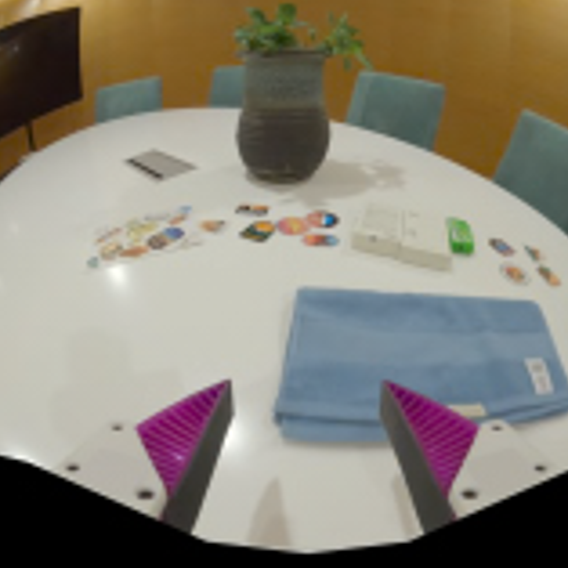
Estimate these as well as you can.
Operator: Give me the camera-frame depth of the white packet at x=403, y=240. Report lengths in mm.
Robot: It's about 439 millimetres away.
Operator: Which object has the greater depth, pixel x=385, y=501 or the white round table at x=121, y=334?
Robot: It would be the white round table at x=121, y=334.
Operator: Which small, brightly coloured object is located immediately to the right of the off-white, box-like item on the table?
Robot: A small green object
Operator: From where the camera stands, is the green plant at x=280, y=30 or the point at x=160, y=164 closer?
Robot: The green plant sits closer.
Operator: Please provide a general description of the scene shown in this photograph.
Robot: The photograph shows a white table with chairs around its far side and a dark screen at the left. On the table are a potted plant, a folded blue cloth, colourful stickers or cut-outs, and a few other small items. Two gripper fingers with magenta ridged parts extend into the view from the bottom edge.
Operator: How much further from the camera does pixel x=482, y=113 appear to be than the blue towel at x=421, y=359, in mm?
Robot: About 1545 millimetres.
